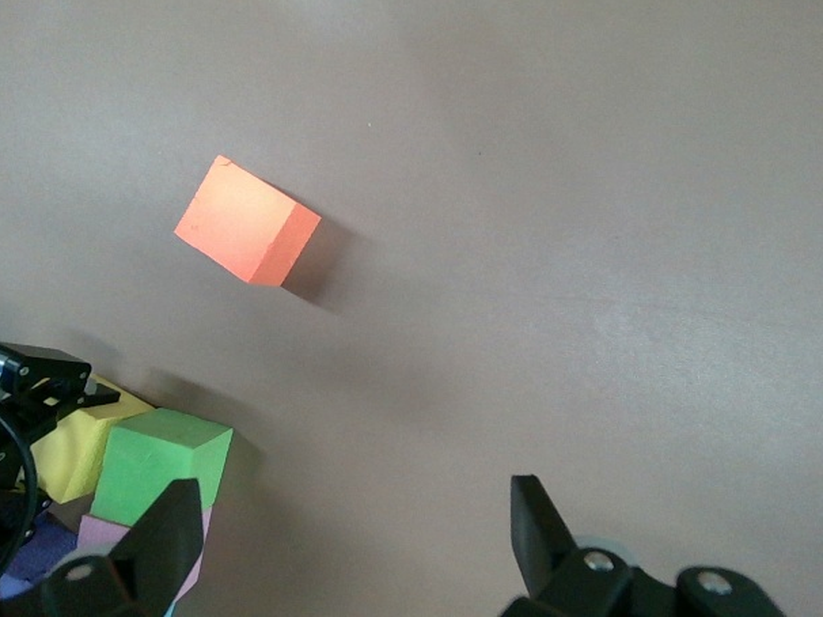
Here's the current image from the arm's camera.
Would swinging the camera right bring the green block at [160, 446] closer to the middle of the image?
(A) no
(B) yes
=> (A) no
If you rotated the image a full 360 degrees, which side of the pink block at [97, 532] would the orange block at [245, 223] be on, right or left?
(A) left
(B) right
=> (B) right
Ignoring the half of the frame that the lime-yellow block at [69, 454] is missing from, which half remains to look at, left or right?
(A) right
(B) left
=> (B) left
In a top-to-bottom list of what's in the photo, would the green block at [160, 446] be placed ahead of the orange block at [245, 223]?
(A) yes
(B) no
=> (B) no
In pixel coordinates where y counts downward from the top row, which of the orange block at [245, 223] or the green block at [160, 446] has the larger y value?
(A) the green block
(B) the orange block
=> (A) the green block
If we cropped this photo down to only its left half, would the green block at [160, 446] still be in it?
(A) yes
(B) no
=> (A) yes
